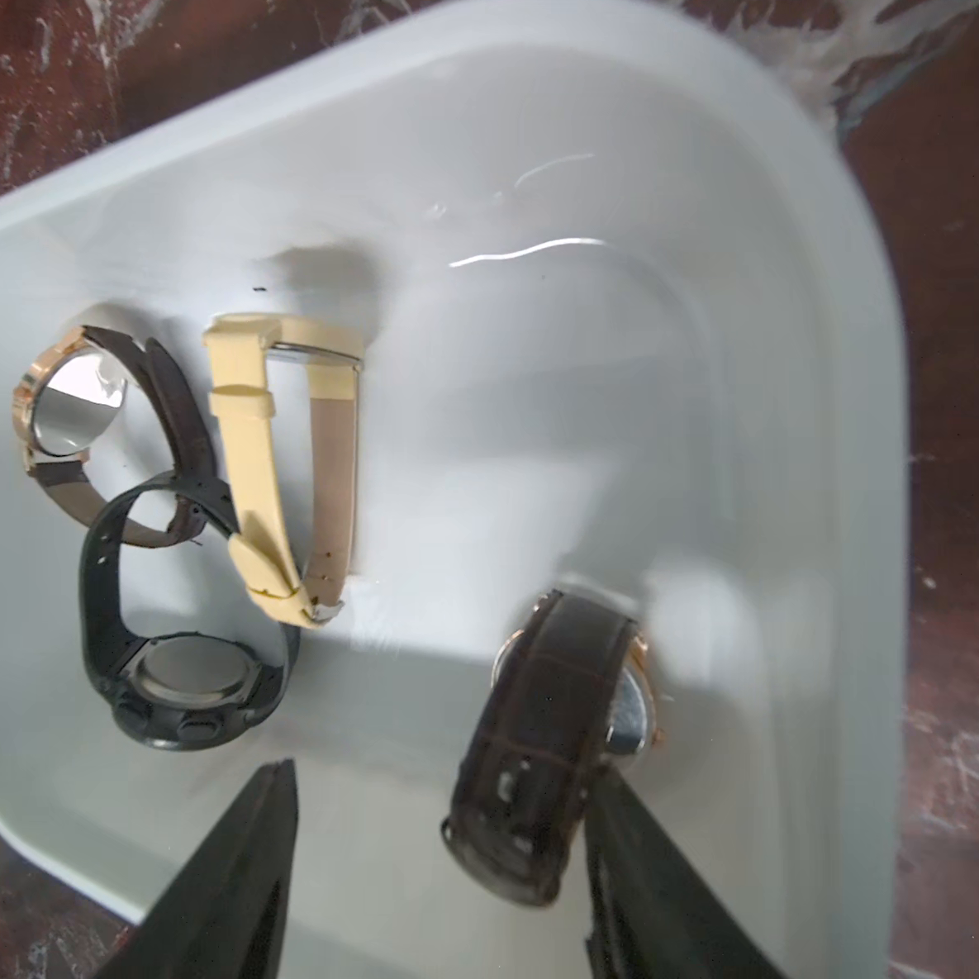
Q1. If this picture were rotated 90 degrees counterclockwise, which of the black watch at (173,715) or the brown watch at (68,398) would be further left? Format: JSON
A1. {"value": "the brown watch"}

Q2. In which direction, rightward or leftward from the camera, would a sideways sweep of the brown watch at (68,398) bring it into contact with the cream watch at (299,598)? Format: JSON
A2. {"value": "rightward"}

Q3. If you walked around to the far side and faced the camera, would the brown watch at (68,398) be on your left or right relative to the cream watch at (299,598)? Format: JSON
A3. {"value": "right"}

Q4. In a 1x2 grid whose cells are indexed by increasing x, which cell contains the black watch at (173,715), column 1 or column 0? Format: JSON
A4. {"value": "column 0"}

